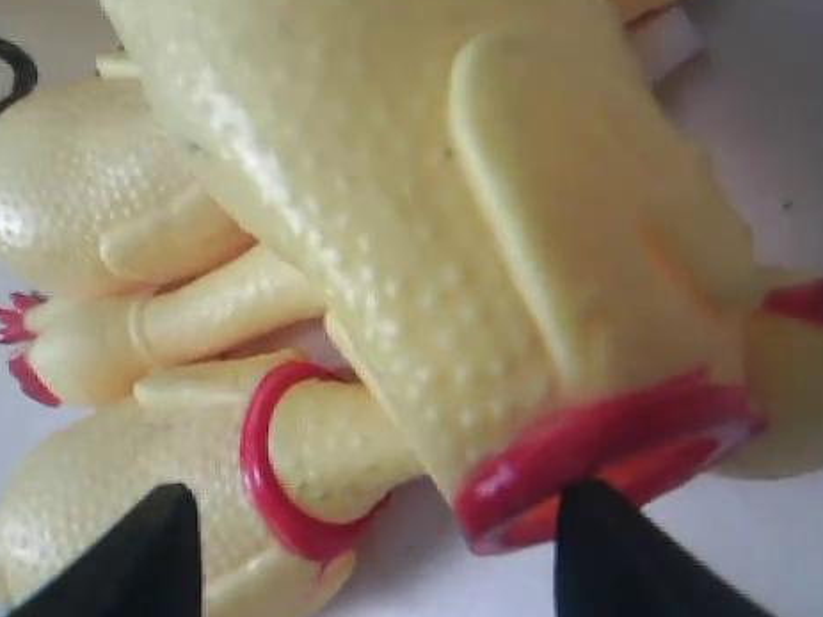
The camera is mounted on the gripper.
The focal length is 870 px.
Query: Tell me the gap between the fingertips and the large yellow rubber chicken seen at (390, 132).
Result: 58 millimeters.
